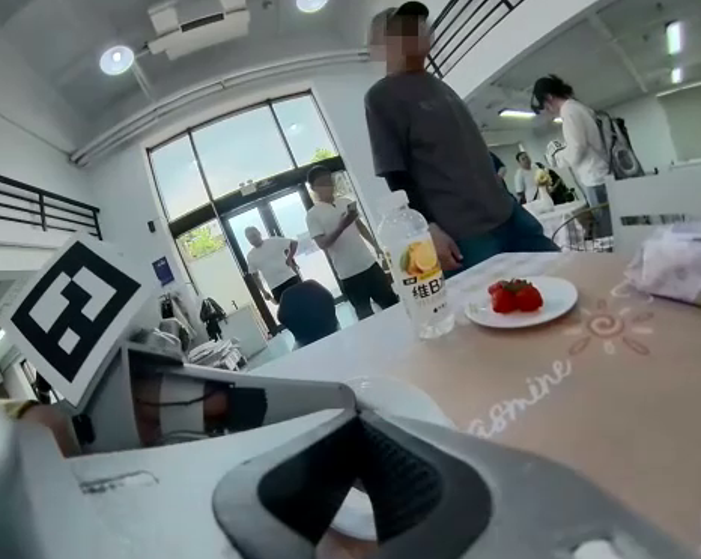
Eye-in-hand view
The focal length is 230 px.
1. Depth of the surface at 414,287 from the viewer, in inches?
The camera is 10.5 in from the surface at 414,287.
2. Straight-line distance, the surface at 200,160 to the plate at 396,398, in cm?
About 490.9 cm, straight-line.
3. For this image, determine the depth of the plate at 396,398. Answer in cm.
18.8 cm.
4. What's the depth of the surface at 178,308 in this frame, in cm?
It's 308.8 cm away.
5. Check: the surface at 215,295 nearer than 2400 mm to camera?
No
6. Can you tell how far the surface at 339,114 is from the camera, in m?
Approximately 3.859 m.
